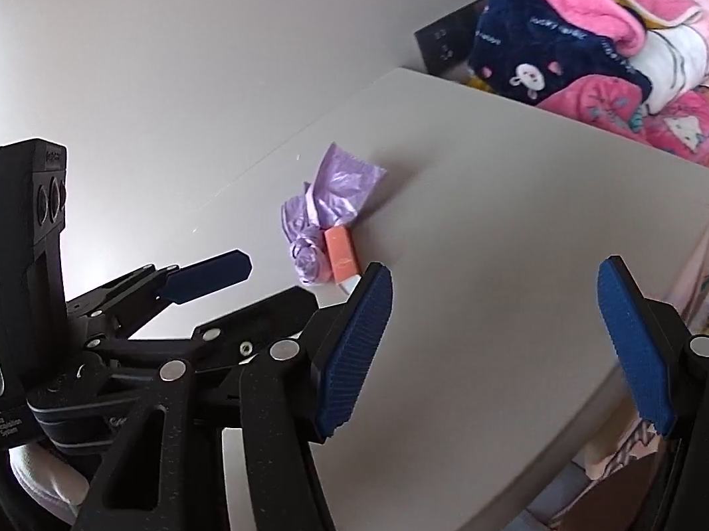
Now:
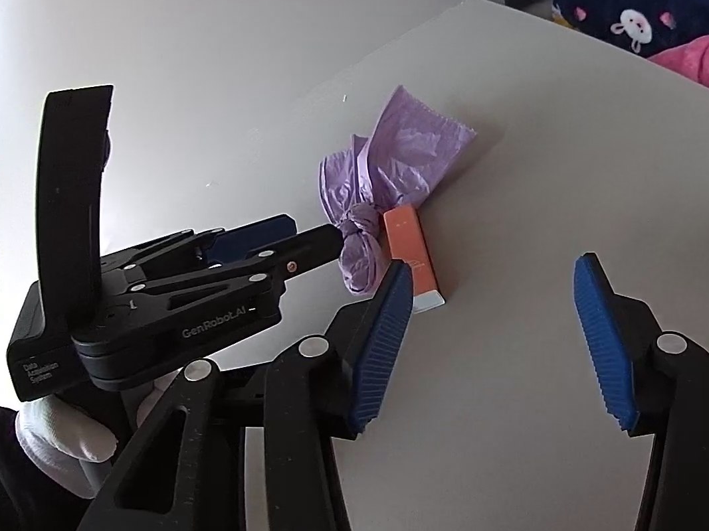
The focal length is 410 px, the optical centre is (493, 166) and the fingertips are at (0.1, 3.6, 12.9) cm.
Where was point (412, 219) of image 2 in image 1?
[344, 235]
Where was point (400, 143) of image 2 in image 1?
[334, 183]
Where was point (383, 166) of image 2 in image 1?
[323, 199]
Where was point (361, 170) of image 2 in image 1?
[309, 205]
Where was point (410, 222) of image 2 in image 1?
[344, 237]
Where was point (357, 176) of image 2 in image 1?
[307, 209]
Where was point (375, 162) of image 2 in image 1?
[317, 198]
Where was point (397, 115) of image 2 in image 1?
[331, 163]
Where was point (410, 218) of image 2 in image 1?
[343, 234]
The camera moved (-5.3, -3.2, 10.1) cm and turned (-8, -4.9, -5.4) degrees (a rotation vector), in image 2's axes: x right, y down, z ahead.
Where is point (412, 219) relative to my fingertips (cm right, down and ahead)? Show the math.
Match in image 1: (344, 235)
Lens distortion: small
Without the rotation = (344, 235) rotated by (8, 4.9, 5.4) degrees = (381, 164)
Disparity in y = 164 - 219 = -55 px
Pixels from centre = 164 - 166 = -2 px
Depth = (focal length · move down - pixels from centre · move ahead) / disparity = (410 · (-3.2) - (-2) · 10.1) / (-55) = (-1312 - (-20.2)) / (-55) = -1291.8 / (-55) = 23.5 cm
Right of the camera ≈ -4.8 cm
Down from the camera ≈ 3.1 cm
Offset = (right, down, depth) - fingertips = (-4.8, 3.1, 23.5) - (0.1, 3.6, 12.9) = (-4.9, -0.5, 10.6) cm
Between the fingers? no
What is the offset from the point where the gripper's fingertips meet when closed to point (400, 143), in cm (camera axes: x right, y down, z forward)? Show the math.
Match in image 1: (334, 183)
Lens distortion: small
Without the rotation = (334, 183) rotated by (8, 4.9, 5.4) degrees = (374, 113)
Disparity in y = 113 - 143 = -30 px
Pixels from centre = 113 - 166 = -53 px
Depth = (focal length · move down - pixels from centre · move ahead) / disparity = (410 · (-3.2) - (-53) · 10.1) / (-30) = (-1312 - (-535.3)) / (-30) = -776.7 / (-30) = 25.9 cm
Right of the camera ≈ -6.0 cm
Down from the camera ≈ -1.5 cm
Offset = (right, down, depth) - fingertips = (-6.0, -1.5, 25.9) - (0.1, 3.6, 12.9) = (-6.1, -5.1, 13.0) cm
Between the fingers? no
